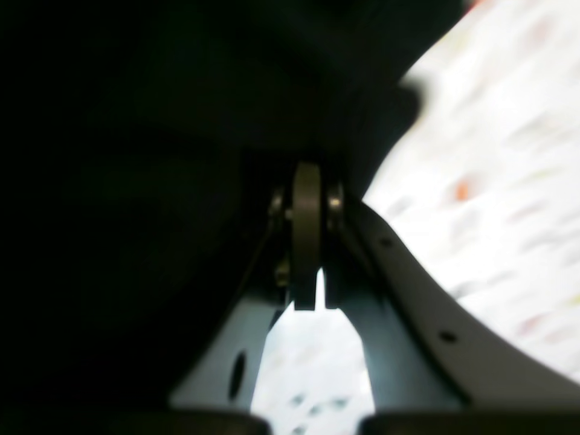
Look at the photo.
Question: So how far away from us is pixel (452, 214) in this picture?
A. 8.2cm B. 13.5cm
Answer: B

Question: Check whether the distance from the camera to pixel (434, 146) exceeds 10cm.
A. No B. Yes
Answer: B

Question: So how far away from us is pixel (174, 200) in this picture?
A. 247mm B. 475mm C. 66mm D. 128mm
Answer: D

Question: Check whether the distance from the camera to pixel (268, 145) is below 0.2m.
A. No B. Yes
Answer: B

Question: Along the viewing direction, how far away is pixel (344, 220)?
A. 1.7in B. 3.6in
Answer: B

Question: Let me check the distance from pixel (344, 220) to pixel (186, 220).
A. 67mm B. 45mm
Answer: A

